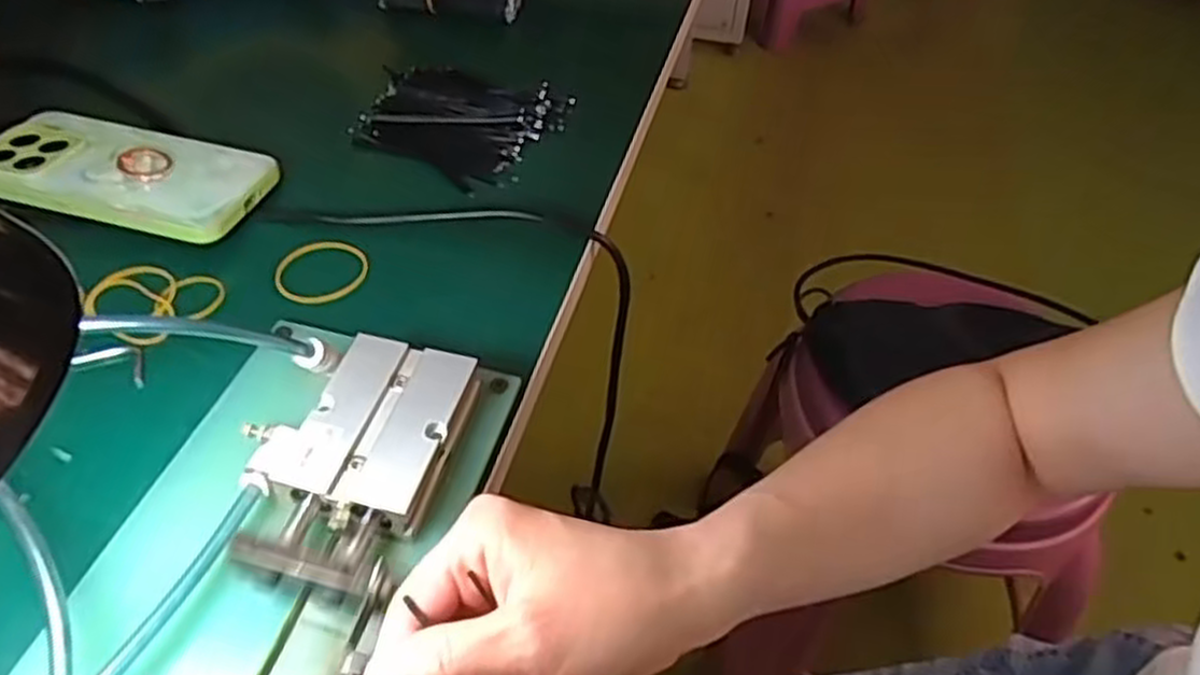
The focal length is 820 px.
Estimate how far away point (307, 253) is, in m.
0.420
